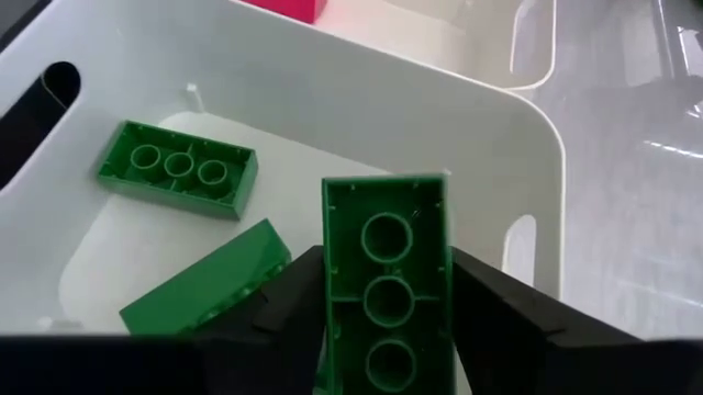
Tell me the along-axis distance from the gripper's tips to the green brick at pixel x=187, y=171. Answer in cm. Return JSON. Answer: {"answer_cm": 6.6}
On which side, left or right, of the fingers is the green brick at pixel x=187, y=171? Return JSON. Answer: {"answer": "left"}
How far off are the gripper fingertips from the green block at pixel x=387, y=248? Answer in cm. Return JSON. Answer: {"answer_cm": 1.8}
